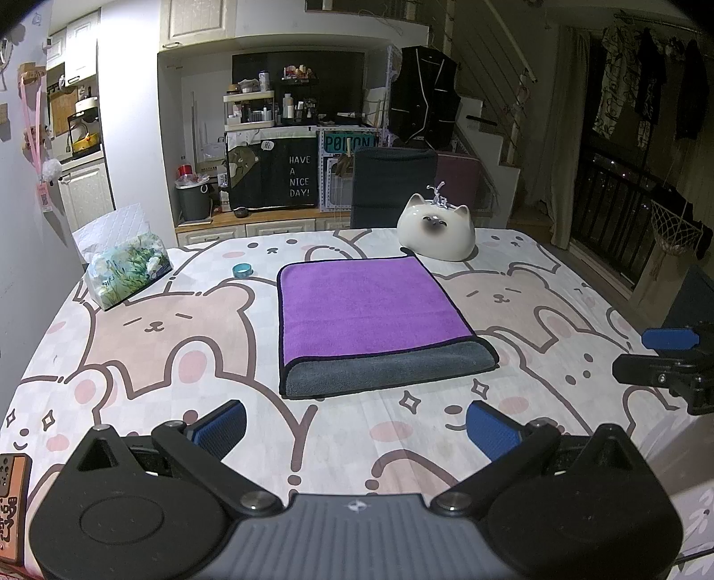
- the surface at (481, 164) depth beyond the surface at (424, 208): 1495 millimeters
- the surface at (314, 279) distance to camera: 600 millimeters
- distance camera to the surface at (177, 370): 413 millimeters
- the surface at (127, 367) camera range: 406 millimeters
